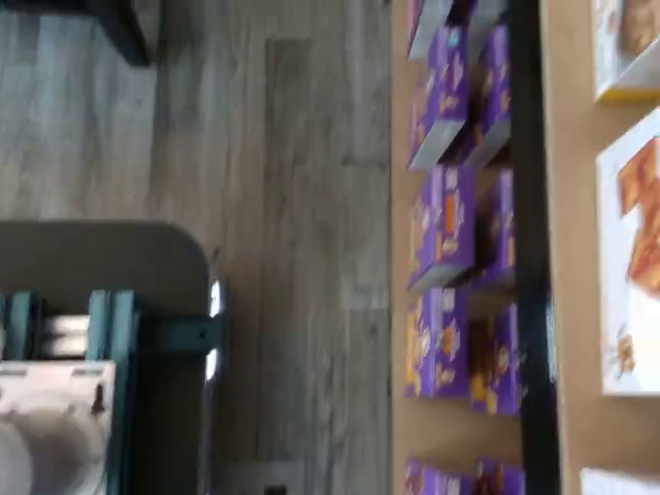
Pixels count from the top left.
[request] What depth does the camera see the teal-bracketed mount at (114,330) at? Round it. Tell me briefly.
[reply] Depth: 66 centimeters.
[request] From where this photo was taken, how far away is the spot at (175,101)? Round it. Tell me briefly.
[reply] 115 centimeters.
[request] How far is the spot at (108,199) from me, looking through this camera? Round it. Tell me briefly.
[reply] Close to 110 centimeters.
[request] how far away is the spot at (23,84) from the spot at (108,199)
Round it. Answer in a sentence.
[reply] It's about 28 centimeters.
[request] How far is the spot at (411,270) from where the picture was taken? Round it. Answer in a sentence.
[reply] I'd say 100 centimeters.
